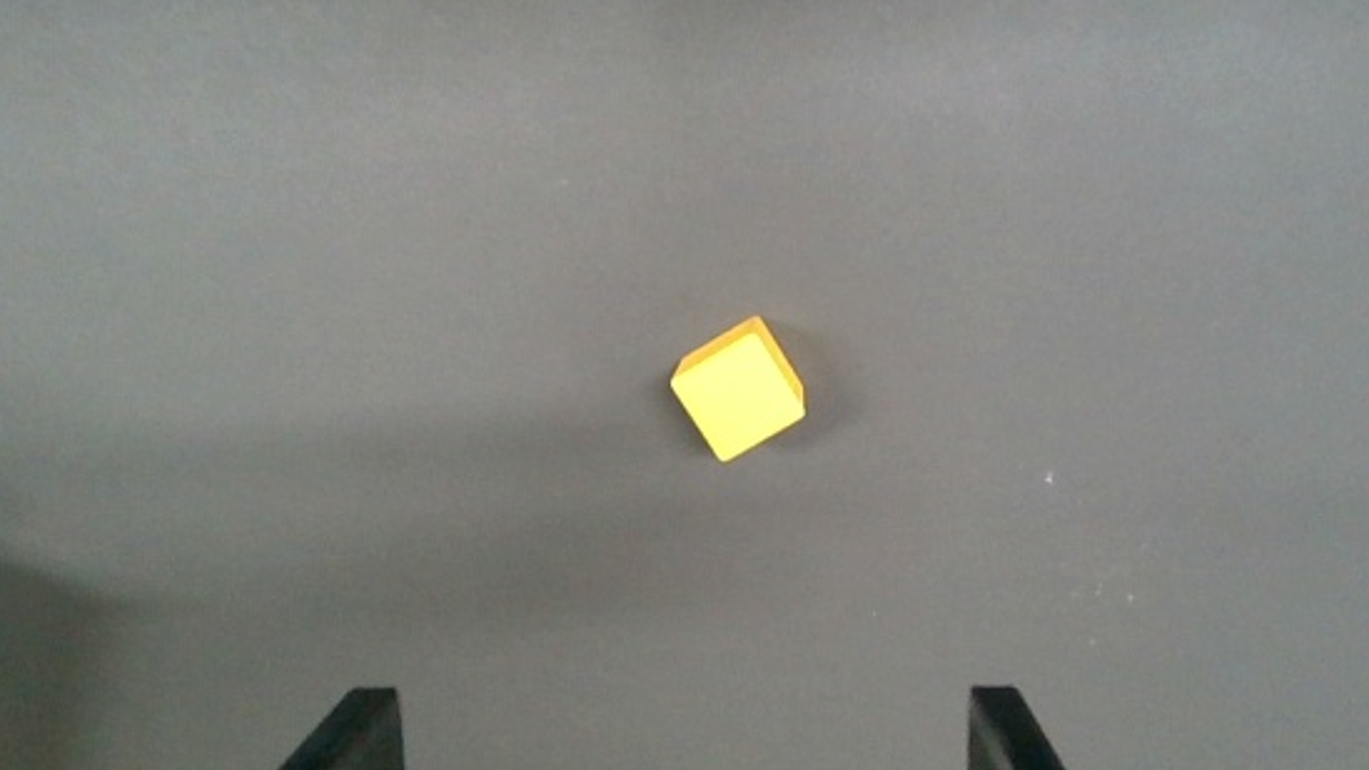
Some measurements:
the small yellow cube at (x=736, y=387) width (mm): 55
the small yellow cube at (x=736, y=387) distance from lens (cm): 49
